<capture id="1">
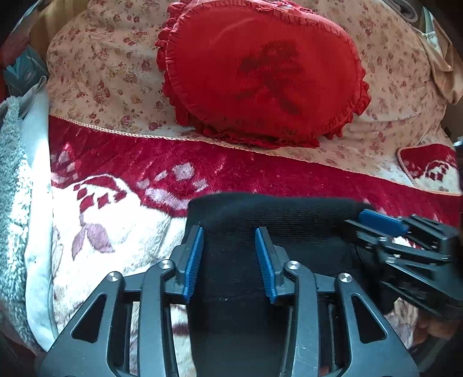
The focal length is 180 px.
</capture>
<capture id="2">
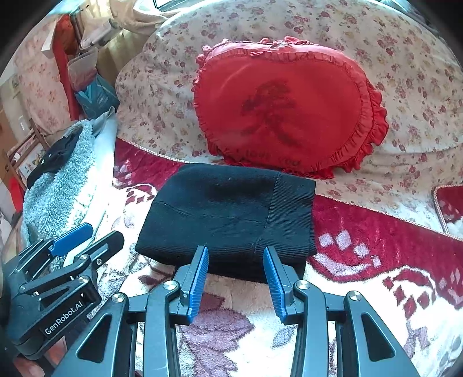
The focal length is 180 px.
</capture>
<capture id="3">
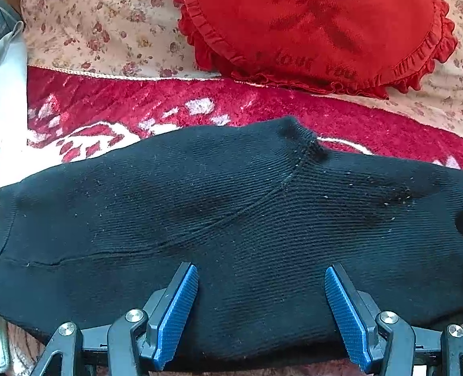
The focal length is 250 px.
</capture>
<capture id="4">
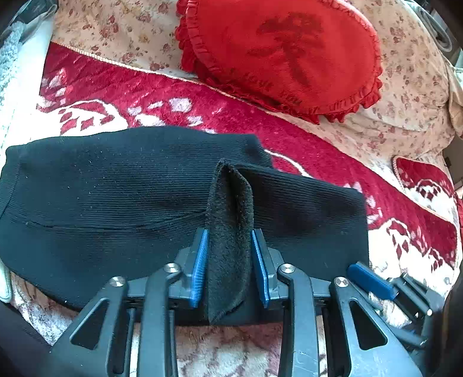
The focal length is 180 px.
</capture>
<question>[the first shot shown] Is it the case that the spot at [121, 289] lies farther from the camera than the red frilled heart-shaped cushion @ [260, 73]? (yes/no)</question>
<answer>no</answer>
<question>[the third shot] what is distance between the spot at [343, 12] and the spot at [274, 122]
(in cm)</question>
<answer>21.0 cm</answer>
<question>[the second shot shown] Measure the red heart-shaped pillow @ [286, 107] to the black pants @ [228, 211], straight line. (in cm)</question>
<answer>21.5 cm</answer>
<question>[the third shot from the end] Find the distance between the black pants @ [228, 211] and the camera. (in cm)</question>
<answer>21.6 cm</answer>
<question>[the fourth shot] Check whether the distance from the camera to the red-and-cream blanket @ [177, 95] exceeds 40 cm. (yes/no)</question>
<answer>no</answer>
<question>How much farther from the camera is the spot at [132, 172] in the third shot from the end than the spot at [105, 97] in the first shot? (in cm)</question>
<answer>10.0 cm</answer>
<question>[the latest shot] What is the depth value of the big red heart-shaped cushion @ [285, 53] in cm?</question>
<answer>21.9 cm</answer>
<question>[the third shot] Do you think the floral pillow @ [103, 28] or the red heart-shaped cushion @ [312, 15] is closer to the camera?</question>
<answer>the red heart-shaped cushion</answer>
